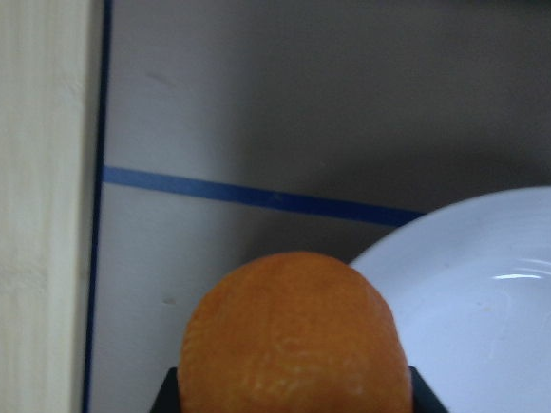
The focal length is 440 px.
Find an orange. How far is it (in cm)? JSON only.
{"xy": [293, 369], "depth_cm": 10.5}
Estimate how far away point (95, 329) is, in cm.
27.1
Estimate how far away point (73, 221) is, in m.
0.240
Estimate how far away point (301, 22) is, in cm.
20.6
